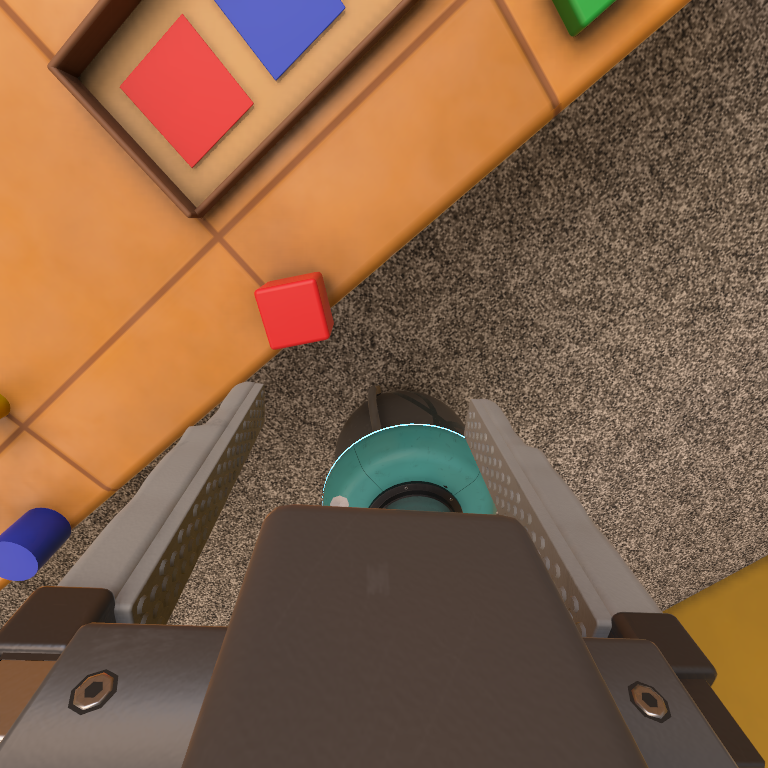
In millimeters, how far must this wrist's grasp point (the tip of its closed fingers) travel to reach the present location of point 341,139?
191

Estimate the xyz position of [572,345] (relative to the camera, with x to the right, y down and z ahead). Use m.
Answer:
(0.503, -0.103, 1.115)

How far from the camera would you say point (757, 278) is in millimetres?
1067

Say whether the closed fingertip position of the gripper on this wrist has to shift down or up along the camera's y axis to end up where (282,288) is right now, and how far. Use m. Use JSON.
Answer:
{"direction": "up", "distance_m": 0.069}

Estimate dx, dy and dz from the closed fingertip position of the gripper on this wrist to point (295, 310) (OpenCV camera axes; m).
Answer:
(-0.049, -0.057, 0.094)

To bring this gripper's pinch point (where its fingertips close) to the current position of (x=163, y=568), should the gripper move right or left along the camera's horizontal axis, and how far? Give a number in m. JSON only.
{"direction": "left", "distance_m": 0.036}

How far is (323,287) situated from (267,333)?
0.165ft

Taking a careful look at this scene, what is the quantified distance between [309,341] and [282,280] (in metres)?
0.047

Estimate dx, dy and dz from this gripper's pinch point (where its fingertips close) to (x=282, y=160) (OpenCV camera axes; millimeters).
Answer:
(-58, -153, 98)

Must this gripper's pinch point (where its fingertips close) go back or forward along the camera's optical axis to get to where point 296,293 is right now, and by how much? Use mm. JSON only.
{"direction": "forward", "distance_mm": 90}

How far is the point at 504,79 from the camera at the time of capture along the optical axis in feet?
0.837

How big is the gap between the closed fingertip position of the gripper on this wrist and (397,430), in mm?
632

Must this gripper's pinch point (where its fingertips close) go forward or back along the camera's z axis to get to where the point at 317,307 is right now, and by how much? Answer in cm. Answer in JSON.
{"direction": "forward", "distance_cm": 9.4}

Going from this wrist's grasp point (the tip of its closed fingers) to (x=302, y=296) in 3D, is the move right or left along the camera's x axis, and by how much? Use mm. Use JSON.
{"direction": "left", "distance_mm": 44}

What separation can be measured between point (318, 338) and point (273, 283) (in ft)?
0.154

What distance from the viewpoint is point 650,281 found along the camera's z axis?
1.059m

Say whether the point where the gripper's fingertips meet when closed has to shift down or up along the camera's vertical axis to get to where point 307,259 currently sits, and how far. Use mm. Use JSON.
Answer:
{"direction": "up", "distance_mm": 97}

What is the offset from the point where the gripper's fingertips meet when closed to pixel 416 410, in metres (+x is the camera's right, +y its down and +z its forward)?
(0.078, 0.048, 0.750)

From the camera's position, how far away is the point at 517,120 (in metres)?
0.263

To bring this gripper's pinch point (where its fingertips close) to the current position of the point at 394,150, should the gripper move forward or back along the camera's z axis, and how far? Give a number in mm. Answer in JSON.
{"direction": "forward", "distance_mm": 99}
